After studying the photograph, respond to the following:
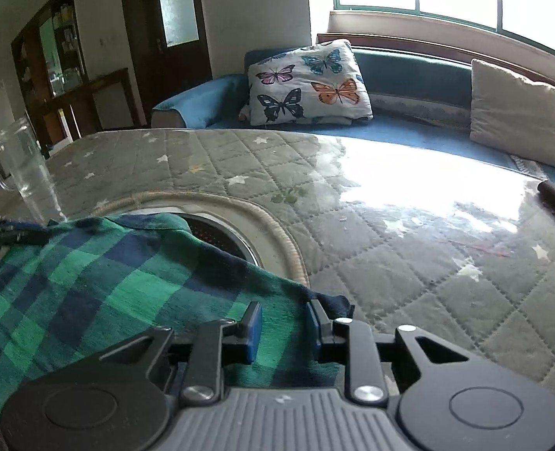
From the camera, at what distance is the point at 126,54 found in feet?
6.719

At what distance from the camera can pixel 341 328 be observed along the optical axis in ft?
0.330

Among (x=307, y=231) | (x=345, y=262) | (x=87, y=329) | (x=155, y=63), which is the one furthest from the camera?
(x=155, y=63)

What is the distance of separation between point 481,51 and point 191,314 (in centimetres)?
249.1

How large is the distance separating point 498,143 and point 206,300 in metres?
1.582

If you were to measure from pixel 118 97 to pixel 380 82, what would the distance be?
2.401m

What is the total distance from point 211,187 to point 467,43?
2.347m

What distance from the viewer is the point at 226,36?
1.718 m

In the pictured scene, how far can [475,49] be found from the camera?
1508 mm

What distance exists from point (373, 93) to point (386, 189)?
1451mm

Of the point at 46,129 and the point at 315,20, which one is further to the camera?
the point at 46,129

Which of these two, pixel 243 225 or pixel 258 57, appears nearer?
pixel 243 225

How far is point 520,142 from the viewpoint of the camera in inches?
41.41

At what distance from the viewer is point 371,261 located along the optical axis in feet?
0.667

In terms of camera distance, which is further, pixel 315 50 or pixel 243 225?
pixel 315 50

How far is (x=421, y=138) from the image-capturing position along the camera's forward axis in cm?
119.7

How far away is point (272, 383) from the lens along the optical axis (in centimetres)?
12.1

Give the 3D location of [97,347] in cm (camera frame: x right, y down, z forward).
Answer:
(-10.5, 6.9, 13.4)

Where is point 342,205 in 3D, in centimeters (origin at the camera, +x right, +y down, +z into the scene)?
(5.9, -1.9, 26.0)

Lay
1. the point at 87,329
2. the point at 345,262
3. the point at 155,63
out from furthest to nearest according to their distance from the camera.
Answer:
the point at 155,63 → the point at 345,262 → the point at 87,329

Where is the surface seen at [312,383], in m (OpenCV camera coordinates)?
(0.016, 0.074, 0.122)

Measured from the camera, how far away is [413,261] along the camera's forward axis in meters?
0.199

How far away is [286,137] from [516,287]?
1.101 ft
